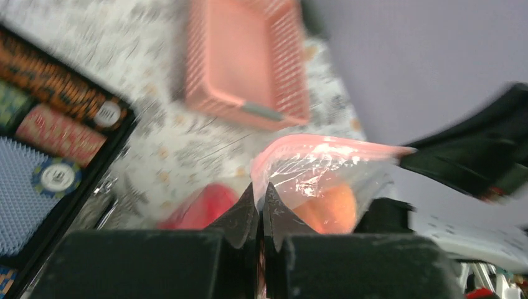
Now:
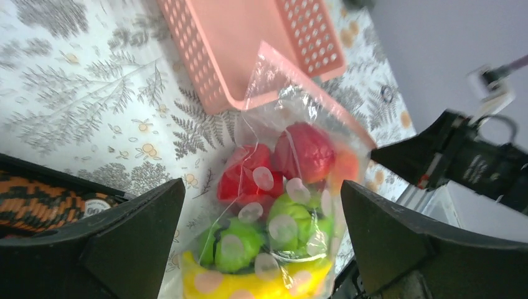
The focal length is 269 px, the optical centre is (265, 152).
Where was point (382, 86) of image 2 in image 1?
[334, 95]
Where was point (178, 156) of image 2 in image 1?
[171, 100]
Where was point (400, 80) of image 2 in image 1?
[348, 95]
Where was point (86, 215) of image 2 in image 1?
[99, 116]
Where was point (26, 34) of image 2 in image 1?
out of view
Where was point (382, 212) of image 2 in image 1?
on the gripper
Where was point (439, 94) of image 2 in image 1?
[378, 106]
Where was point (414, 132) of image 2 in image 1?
[362, 137]
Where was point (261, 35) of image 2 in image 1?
[240, 36]
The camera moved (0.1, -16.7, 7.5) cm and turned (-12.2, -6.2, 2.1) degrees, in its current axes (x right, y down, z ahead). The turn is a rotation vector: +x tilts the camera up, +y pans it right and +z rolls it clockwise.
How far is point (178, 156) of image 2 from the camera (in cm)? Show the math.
Same point in image 1: (171, 100)
Lens distortion: small
Without the rotation = (171, 100) rotated by (12.2, 6.2, -2.1) degrees = (195, 43)
Disparity in y = 43 - 156 = -113 px
Pixels from centre = 43 - 152 = -109 px
Depth = (focal length · move down - pixels from centre · move ahead) / disparity = (269 · (-16.7) - (-109) · 7.5) / (-113) = (-4492.3 - (-817.5)) / (-113) = -3674.8 / (-113) = 32.5 cm
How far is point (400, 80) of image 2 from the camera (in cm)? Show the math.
Same point in image 1: (348, 95)
Lens distortion: small
Without the rotation = (348, 95) rotated by (12.2, 6.2, -2.1) degrees = (385, 23)
Disparity in y = 23 - 80 = -57 px
Pixels from centre = 23 - 152 = -129 px
Depth = (focal length · move down - pixels from centre · move ahead) / disparity = (269 · (-16.7) - (-129) · 7.5) / (-57) = (-4492.3 - (-967.5)) / (-57) = -3524.8 / (-57) = 61.8 cm
